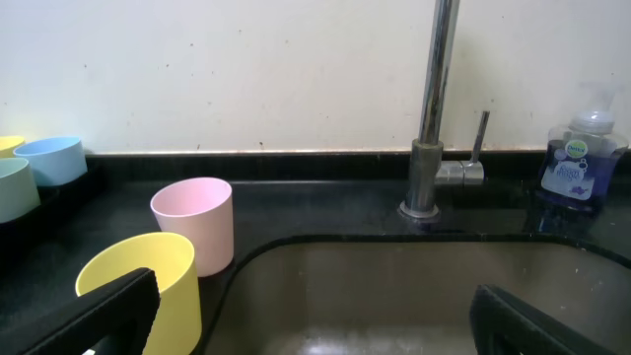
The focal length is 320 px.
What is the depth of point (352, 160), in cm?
53.2
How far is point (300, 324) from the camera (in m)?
0.320
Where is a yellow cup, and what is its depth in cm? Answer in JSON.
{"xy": [161, 251], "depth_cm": 26.6}
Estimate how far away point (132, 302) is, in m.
0.083
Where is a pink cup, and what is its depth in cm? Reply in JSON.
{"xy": [191, 205], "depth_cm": 34.5}
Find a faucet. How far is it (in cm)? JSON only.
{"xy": [432, 172], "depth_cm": 41.4}
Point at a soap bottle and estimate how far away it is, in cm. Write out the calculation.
Pixel: (586, 147)
Edge pixels: (566, 206), (606, 84)
Size in pixels = √((606 − 566)² + (206 − 84)²) = 128 px
Actual size ≈ 17.0 cm
Distance from the camera = focal length × actual size / size in pixels = 320 × 17.0 / 128 = 42.5 cm
